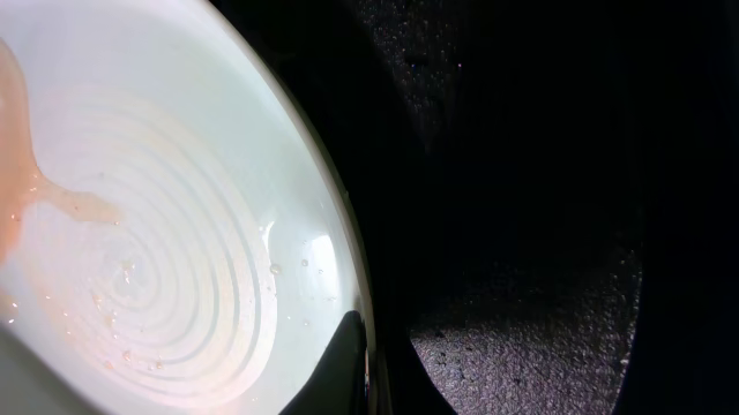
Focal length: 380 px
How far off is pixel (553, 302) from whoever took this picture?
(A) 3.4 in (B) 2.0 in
A
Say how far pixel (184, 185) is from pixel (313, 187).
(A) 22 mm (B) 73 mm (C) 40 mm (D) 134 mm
C
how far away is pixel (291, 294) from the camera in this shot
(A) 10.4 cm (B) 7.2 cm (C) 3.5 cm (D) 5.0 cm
A
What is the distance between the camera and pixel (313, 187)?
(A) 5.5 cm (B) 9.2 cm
B
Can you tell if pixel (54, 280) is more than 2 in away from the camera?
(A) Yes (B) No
A
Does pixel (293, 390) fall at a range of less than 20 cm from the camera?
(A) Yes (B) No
A
